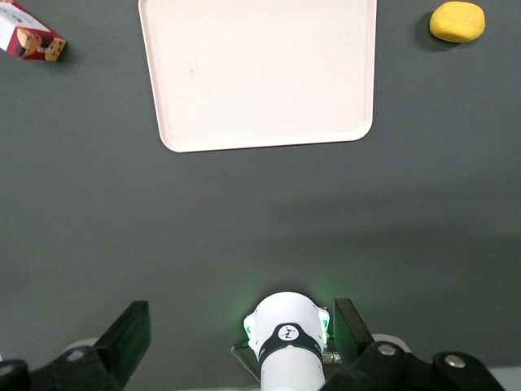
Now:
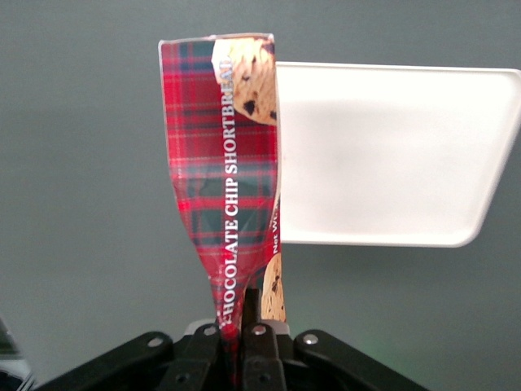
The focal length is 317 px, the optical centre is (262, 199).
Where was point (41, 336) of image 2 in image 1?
out of view
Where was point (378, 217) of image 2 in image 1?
[273, 107]
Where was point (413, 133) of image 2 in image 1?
[283, 18]
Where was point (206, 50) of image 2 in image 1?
out of view
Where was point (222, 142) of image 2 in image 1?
out of view
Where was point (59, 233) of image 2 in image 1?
out of view
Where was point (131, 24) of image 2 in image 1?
out of view
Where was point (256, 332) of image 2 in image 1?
on the gripper
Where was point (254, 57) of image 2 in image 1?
out of view
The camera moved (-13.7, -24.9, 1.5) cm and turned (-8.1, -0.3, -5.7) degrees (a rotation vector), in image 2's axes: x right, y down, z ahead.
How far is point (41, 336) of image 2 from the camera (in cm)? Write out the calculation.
In image 1: out of view, so can't triangulate
Depth ≈ 60.2 cm
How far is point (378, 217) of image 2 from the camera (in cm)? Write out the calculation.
In image 1: (273, 107)
Lens distortion: small
Corrected for the turn = (273, 107) rotated by (8.1, 0.3, 5.7) degrees = (287, 58)
Disparity in y = 58 - 217 = -159 px
Pixels from centre = 58 - 199 = -141 px
Depth = (focal length · move down - pixels from centre · move ahead) / disparity = (317 · (-24.9) - (-141) · 1.5) / (-159) = (-7893.3 - (-211.5)) / (-159) = -7681.8 / (-159) = 48.3 cm
